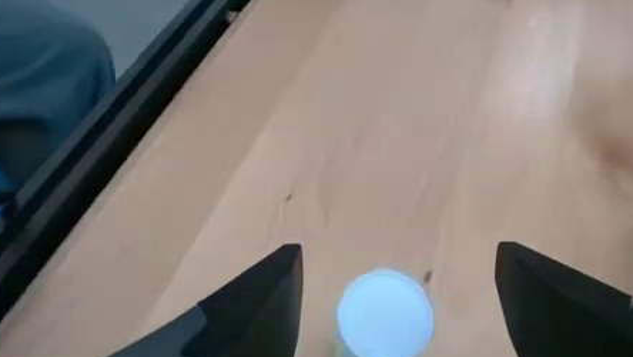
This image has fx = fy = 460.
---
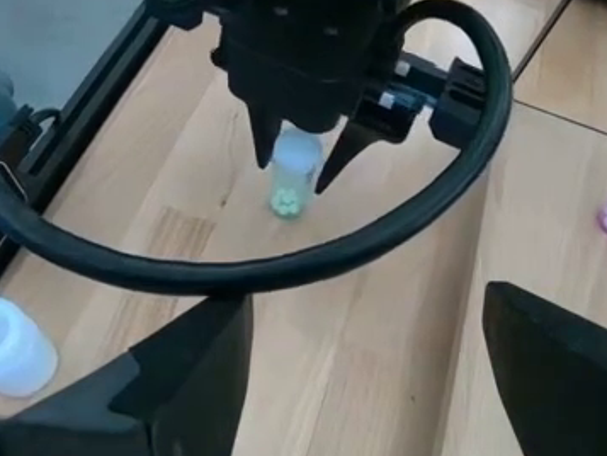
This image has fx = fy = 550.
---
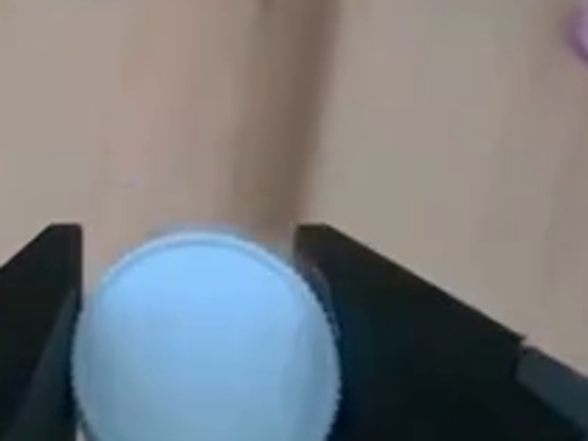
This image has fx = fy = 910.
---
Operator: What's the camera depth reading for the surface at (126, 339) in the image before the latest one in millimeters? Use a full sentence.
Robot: Seen from the camera, the surface at (126, 339) in the image before the latest one lies at a depth of 304 mm.
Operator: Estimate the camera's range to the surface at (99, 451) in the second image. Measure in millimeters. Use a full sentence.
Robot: Along the camera's viewing axis, the surface at (99, 451) in the second image is 49 mm out.
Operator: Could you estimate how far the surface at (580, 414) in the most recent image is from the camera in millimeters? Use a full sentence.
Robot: The image puts the surface at (580, 414) in the most recent image at a depth of 71 mm.
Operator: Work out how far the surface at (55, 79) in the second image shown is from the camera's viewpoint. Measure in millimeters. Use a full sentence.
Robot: The distance between the lens and the surface at (55, 79) in the second image shown is 1313 mm.
